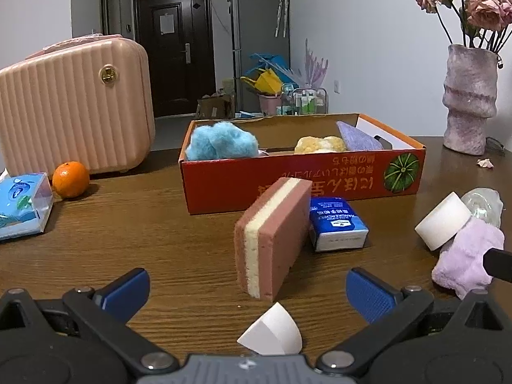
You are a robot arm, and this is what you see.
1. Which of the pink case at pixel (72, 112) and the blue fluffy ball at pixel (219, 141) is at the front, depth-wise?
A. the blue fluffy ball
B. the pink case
A.
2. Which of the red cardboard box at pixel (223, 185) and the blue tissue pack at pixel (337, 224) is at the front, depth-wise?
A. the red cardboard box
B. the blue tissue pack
B.
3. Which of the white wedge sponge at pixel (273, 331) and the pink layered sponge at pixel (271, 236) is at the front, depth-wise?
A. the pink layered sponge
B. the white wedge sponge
B.
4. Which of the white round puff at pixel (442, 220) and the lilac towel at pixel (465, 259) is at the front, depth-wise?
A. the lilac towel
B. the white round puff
A.
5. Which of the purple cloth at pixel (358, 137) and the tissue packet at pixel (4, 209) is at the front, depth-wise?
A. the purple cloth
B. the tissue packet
B.
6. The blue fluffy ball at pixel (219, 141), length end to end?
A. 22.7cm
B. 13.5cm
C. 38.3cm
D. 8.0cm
D.
